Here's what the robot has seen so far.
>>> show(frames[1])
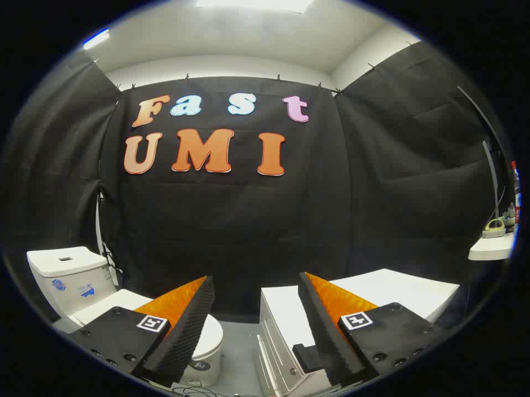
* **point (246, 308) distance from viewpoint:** 1027 mm
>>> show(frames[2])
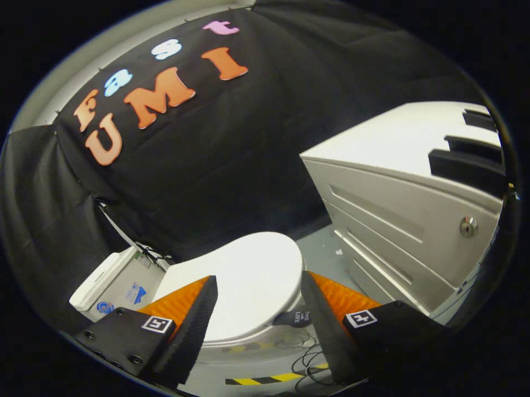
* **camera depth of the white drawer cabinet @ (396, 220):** 197 mm
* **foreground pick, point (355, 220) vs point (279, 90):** point (355, 220)
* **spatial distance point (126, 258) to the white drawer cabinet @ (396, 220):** 651 mm
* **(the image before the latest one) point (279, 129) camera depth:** 1124 mm
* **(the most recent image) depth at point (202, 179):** 978 mm
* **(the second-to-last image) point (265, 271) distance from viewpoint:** 1046 mm
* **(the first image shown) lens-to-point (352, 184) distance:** 1124 mm
